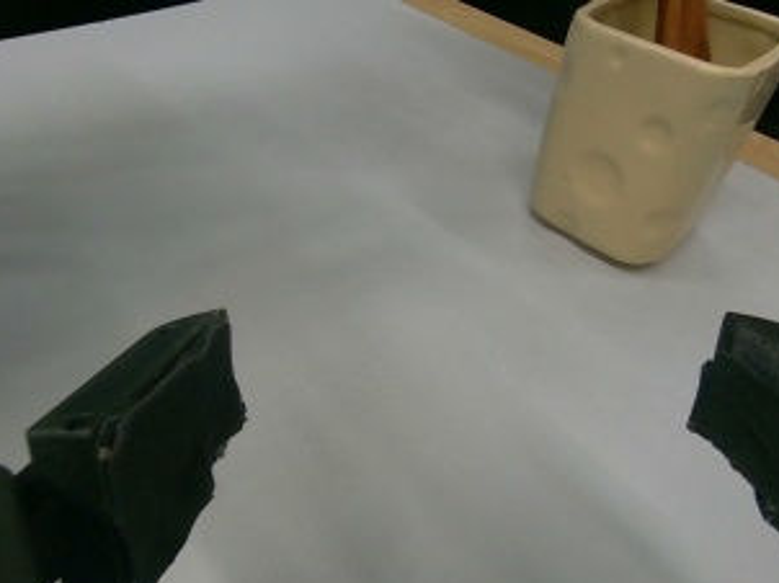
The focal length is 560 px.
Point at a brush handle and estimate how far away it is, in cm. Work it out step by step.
Position in the image: (682, 27)
Edges: (656, 30), (705, 30)
Size in pixels = 705 - 656 = 49 px
Physical size ≈ 2.3 cm
Depth = focal length · physical size / size in pixels = 560 · 2.3 / 49 = 26.3 cm
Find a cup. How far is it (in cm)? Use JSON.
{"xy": [659, 122], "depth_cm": 23.7}
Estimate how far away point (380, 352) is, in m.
0.251
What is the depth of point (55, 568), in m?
0.065
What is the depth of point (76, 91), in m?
0.389
